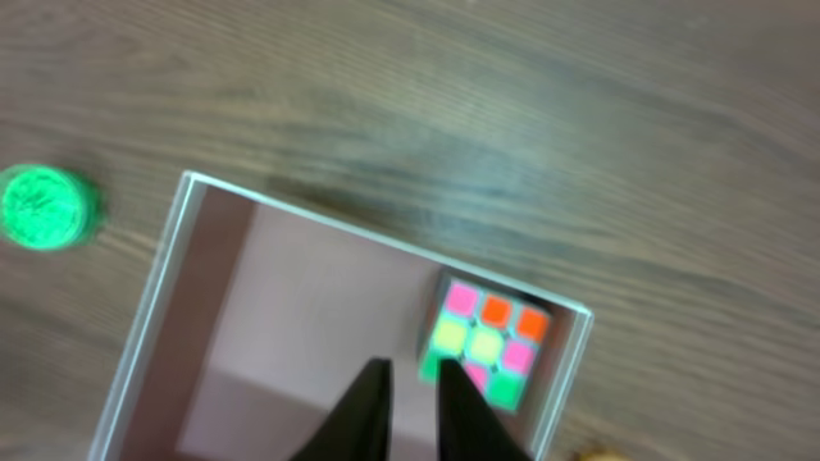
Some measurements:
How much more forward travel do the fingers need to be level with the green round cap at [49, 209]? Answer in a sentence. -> Along the tool axis, the green round cap at [49, 209] sits beyond the tool tip by 16.1 centimetres.
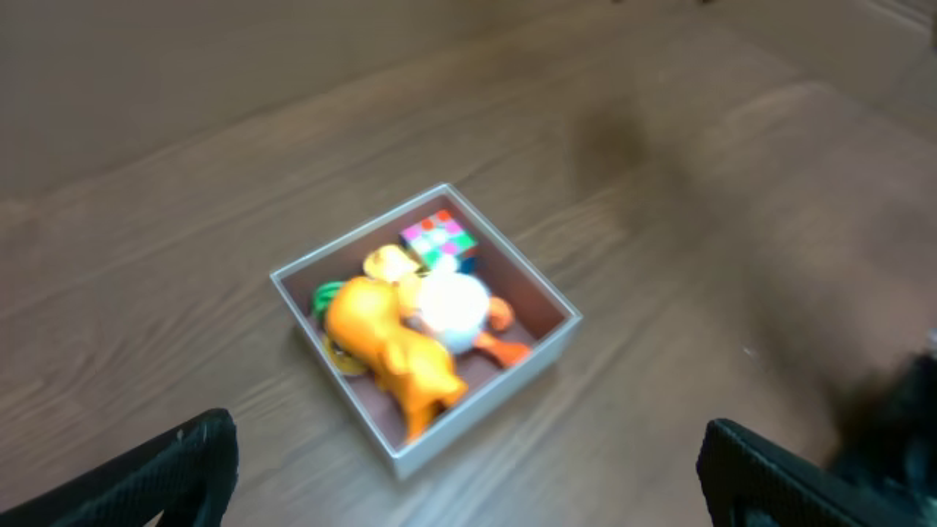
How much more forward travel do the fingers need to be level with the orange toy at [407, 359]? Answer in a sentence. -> Along the tool axis, the orange toy at [407, 359] sits beyond the tool tip by 23.8 centimetres.
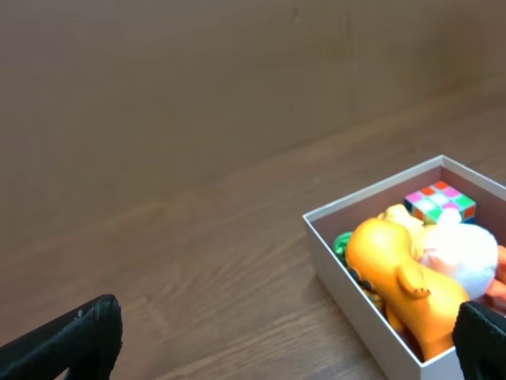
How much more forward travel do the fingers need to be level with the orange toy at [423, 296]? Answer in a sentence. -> Along the tool axis, the orange toy at [423, 296] sits beyond the tool tip by 13.8 centimetres.
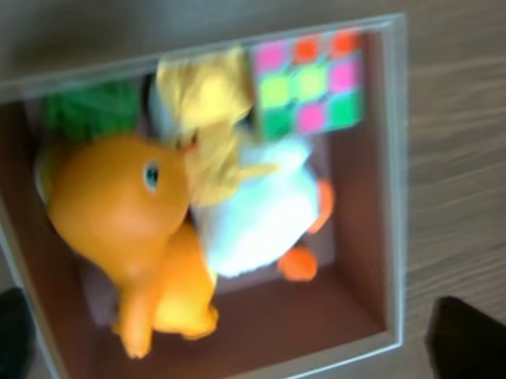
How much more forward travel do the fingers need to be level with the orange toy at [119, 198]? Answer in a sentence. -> Along the tool axis, the orange toy at [119, 198] sits beyond the tool tip by 9.5 centimetres.
